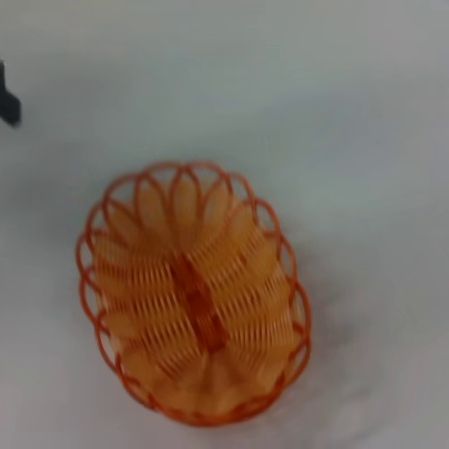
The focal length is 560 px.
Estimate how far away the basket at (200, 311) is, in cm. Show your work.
Physical size ~ 13.3 cm
Edge pixels: (95, 330), (293, 257)
Apparent size = sqrt((293 - 95)**2 + (330 - 257)**2) = 211 px
Depth = focal length * physical size / apparent size = 560 * 13.3 / 211 = 35.3 cm
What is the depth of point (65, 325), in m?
0.36
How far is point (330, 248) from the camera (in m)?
0.37
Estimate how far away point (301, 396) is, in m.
0.31
